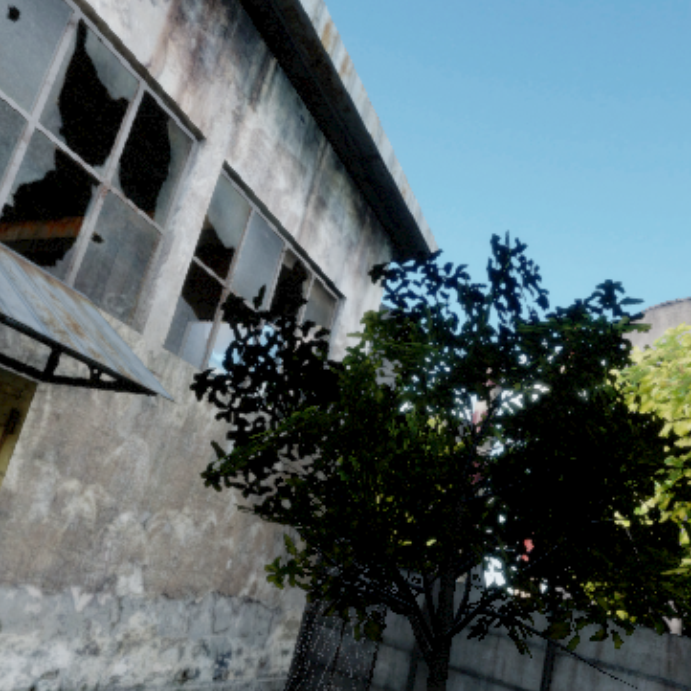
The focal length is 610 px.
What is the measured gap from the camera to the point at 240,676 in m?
8.83

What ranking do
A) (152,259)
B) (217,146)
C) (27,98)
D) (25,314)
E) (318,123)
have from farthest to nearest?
(27,98), (318,123), (217,146), (152,259), (25,314)

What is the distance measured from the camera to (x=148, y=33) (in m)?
7.14

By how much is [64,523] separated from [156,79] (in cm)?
495

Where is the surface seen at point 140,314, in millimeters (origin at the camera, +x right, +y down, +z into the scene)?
(-2400, -307, 7237)

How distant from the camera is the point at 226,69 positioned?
8290mm

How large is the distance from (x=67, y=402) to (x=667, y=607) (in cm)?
649

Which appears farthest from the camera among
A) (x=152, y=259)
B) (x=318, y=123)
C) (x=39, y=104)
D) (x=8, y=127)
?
(x=8, y=127)

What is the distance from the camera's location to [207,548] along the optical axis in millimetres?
8124

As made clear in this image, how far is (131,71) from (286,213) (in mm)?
2979

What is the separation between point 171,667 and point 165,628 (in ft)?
1.94

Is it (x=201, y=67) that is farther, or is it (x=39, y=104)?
(x=201, y=67)

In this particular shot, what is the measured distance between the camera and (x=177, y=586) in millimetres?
7612

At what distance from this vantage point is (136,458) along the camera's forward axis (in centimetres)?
701

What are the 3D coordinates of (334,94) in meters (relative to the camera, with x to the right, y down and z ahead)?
(-0.18, -3.60, 9.67)

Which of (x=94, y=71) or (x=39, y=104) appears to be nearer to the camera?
(x=39, y=104)

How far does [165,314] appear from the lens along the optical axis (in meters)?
7.40

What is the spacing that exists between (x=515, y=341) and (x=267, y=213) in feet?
13.6

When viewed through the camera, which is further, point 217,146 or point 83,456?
point 217,146

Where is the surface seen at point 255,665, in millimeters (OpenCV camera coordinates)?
(-1451, 5150, 9175)

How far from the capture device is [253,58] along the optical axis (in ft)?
28.7

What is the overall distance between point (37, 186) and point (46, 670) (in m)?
11.5

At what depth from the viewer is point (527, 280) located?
25.3 ft
